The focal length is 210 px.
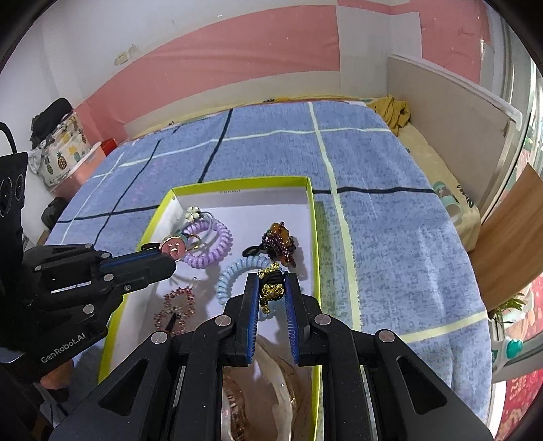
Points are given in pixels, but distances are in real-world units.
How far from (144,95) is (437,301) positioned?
1.801m

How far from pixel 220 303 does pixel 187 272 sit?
0.045 meters

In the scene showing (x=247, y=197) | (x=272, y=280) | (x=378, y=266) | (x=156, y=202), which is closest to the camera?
(x=272, y=280)

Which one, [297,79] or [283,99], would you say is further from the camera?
[283,99]

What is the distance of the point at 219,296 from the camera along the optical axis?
0.506ft

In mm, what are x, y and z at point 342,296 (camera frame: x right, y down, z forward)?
(53, 51, 141)

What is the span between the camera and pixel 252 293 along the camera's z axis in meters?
0.098

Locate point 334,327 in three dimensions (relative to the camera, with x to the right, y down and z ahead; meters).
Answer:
(0.025, 0.039, 0.072)

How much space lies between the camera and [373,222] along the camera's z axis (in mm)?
178

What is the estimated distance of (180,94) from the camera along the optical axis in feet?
3.741

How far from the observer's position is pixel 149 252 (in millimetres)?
128

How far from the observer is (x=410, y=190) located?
19.5cm

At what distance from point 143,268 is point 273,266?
0.084 m

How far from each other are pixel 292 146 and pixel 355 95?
115.6 centimetres

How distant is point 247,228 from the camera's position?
0.645 feet

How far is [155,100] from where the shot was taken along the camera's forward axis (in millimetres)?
1163

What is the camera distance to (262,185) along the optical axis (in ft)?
0.651

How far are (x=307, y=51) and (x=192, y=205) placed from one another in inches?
48.64

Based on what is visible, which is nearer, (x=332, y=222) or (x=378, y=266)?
(x=378, y=266)

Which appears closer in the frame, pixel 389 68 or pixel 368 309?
pixel 368 309

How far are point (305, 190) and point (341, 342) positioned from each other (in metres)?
0.151

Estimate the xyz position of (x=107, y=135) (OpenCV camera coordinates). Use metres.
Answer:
(-1.521, -0.864, 1.369)

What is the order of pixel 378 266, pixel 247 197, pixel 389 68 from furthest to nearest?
1. pixel 389 68
2. pixel 247 197
3. pixel 378 266
